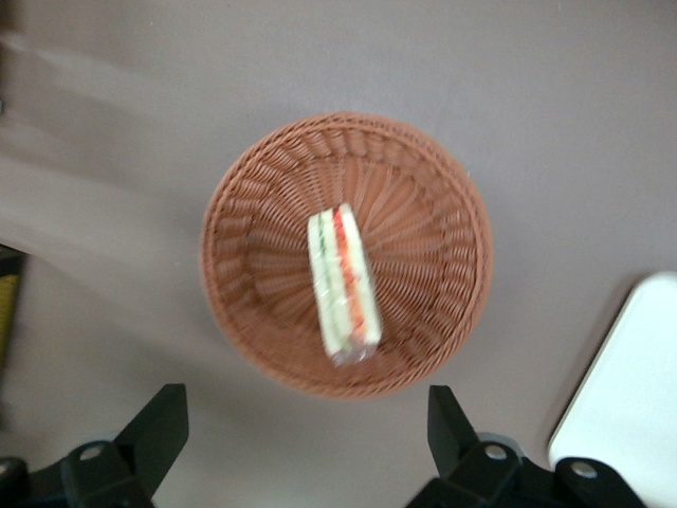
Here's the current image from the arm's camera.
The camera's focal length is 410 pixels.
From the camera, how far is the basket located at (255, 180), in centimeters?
41.3 cm
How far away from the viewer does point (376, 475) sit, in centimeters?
52.0 cm
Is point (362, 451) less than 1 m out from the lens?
yes
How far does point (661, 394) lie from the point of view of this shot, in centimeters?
48.2 cm
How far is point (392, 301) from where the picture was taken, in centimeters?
45.6 cm
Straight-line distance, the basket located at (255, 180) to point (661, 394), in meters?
0.527 m
